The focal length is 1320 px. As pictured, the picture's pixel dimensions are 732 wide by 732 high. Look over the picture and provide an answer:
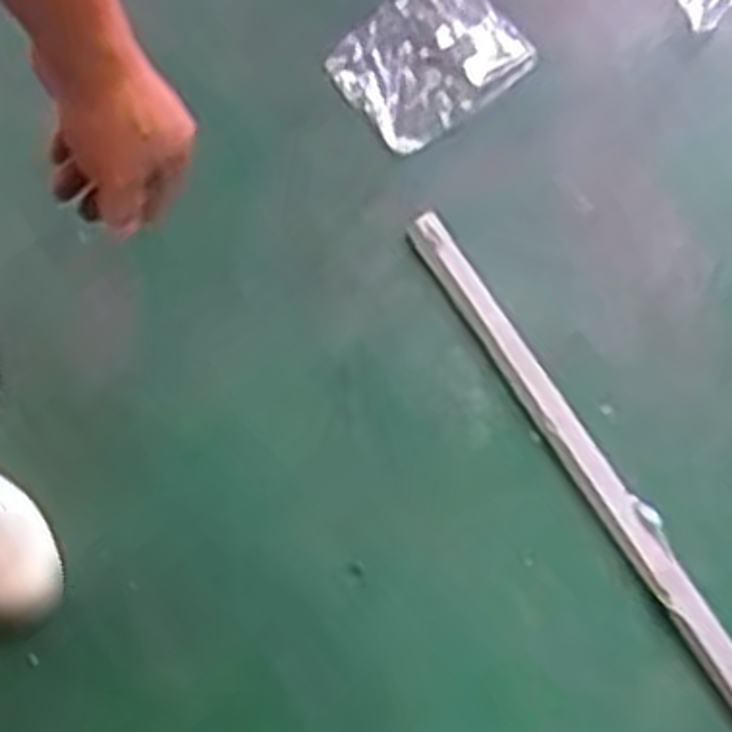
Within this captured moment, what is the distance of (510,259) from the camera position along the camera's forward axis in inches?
58.95

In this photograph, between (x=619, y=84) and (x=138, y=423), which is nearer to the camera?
(x=138, y=423)

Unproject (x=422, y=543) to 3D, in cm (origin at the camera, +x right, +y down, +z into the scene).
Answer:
(5.8, 18.9, 141.3)

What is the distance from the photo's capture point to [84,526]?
1.356 meters

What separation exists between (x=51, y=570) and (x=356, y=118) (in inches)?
24.36

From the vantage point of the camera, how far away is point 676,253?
59.69 inches

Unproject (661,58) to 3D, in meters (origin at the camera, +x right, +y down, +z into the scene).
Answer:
(0.345, -0.361, 1.580)

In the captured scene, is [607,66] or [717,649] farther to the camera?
[607,66]

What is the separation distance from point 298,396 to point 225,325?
113 millimetres

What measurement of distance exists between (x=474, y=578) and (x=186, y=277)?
0.452 meters

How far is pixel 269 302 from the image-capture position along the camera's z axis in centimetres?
146.3

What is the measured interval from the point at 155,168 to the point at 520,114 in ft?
2.951

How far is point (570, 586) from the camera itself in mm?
1412

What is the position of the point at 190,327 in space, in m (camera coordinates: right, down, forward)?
(-0.194, -0.043, 1.438)

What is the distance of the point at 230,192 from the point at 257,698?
0.552 meters

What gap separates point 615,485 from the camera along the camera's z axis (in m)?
1.437

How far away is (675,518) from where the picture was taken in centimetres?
142.4

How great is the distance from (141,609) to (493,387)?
1.480 ft

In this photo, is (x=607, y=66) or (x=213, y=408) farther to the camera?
(x=607, y=66)

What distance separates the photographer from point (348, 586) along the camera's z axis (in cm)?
139.2

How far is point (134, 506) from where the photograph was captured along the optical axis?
1377mm
